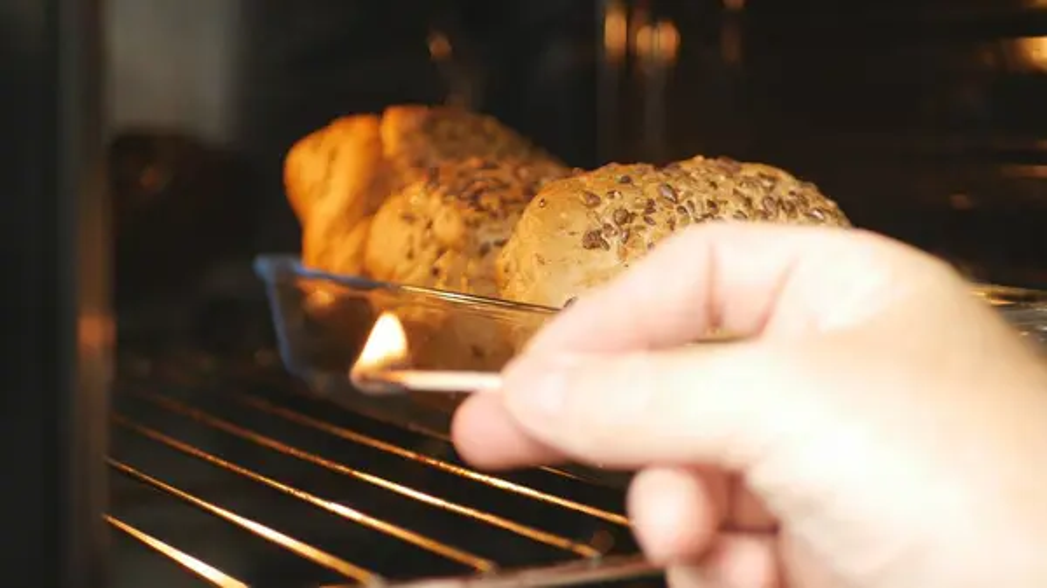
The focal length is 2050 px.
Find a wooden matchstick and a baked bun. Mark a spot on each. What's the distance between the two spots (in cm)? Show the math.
Wooden matchstick: at (424, 381), depth ~ 46.0 cm
Baked bun: at (639, 220), depth ~ 58.5 cm
Gap across the image ~ 6.8 cm
Depth gap = 58.5 - 46.0 = 12.5 cm
Distance = sqrt(gap across the image**2 + depth gap**2) = sqrt(6.8**2 + 12.5**2) = 14.2 cm
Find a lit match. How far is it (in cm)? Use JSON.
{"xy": [396, 370], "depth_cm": 53.2}
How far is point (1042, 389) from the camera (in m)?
0.404
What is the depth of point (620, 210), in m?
0.585
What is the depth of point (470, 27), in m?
0.768
